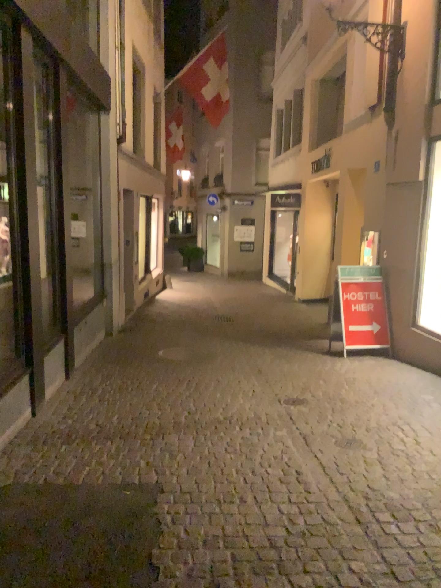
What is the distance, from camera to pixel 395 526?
8.54 ft

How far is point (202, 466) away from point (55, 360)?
7.06 ft

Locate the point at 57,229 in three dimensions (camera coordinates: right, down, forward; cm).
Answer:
(-157, -56, 475)

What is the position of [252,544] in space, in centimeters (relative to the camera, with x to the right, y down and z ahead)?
(16, 125, 240)

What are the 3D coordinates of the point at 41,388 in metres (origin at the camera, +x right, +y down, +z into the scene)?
(-1.55, 0.87, 4.26)

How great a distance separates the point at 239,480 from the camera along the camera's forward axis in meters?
3.04

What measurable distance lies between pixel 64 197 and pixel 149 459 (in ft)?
9.17

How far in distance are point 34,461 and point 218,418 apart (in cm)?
150

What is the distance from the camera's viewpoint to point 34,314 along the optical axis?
13.2 ft

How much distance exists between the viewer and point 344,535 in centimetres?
251

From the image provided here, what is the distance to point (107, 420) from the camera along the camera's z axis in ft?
12.9

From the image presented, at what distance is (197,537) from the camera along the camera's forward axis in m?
2.43

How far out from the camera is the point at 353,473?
10.5 feet

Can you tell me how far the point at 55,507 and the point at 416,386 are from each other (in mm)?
3640

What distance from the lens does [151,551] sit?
2.32 m

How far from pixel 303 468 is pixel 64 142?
372cm

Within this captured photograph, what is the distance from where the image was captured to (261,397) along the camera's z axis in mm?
4637
